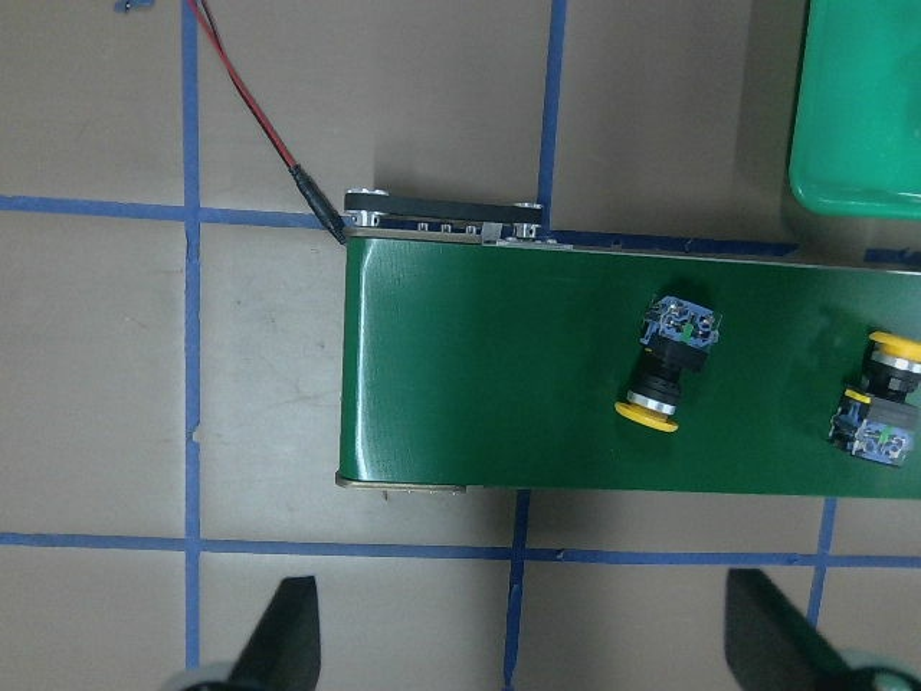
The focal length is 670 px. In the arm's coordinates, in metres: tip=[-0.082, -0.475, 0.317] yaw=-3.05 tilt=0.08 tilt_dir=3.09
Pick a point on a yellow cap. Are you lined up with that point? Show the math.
Yellow cap: pixel (631, 411)
Going straight down, the gripper lands at: (456, 392)
Error right in the picture ≈ 0.104 m
Error up in the picture ≈ -0.013 m
Picture right, in the arm's axes = (cos(yaw), sin(yaw)) = (cos(-3.05), sin(-3.05)) = (-0.996, -0.091)
Picture up, in the arm's axes = (-sin(yaw), cos(yaw)) = (0.091, -0.996)
Move = error right × picture right + error up × picture up = 0.104 × (-0.996, -0.091) + (-0.013) × (0.091, -0.996) = (-0.105, 0.003) m
Target = tip + move = (-0.082, -0.475) + (-0.105, 0.003) = (-0.187, -0.472) m
Length of the move = √((-0.105)² + 0.003²) = 0.105 m
Lined up (within 0.02 m)? 0.105 ≥ 0.02, so no
